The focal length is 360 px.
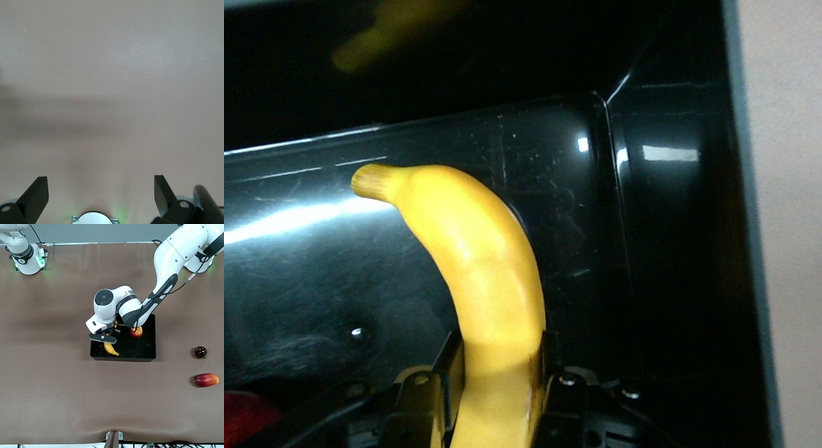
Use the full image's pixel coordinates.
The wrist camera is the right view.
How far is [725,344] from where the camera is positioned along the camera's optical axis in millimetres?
109

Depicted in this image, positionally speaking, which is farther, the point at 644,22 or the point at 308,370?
the point at 308,370

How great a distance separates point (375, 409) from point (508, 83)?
0.138 meters

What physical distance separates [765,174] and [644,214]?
3.08 inches

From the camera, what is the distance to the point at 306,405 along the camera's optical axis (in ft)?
0.337

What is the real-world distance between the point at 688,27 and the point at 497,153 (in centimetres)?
10.5

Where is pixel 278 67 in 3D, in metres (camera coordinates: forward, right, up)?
(0.121, -0.084, 0.054)

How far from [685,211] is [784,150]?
106mm

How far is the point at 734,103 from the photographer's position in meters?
0.088

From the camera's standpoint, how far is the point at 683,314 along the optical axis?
136mm

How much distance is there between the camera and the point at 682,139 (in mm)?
117

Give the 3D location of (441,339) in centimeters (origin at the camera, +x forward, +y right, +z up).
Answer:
(19.3, -4.5, -6.0)

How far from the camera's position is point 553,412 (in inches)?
3.72

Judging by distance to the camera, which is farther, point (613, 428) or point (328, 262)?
point (328, 262)

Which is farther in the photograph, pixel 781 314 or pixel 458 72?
pixel 781 314

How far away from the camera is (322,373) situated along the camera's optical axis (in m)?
0.196

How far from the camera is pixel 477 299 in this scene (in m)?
0.143
